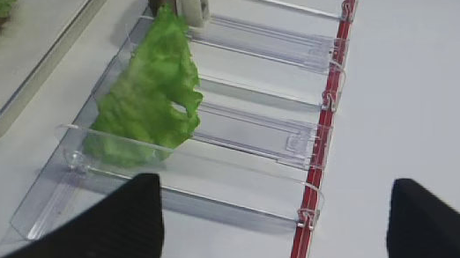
Operator: By how much, and which way, is the lettuce near <149, 106> off to the side of the gripper (mm)?
Robot: 86mm to the left
Operator: By how much, and which way, is the red strip near <303, 234> off to the side of the gripper (mm)?
Robot: 16mm to the right
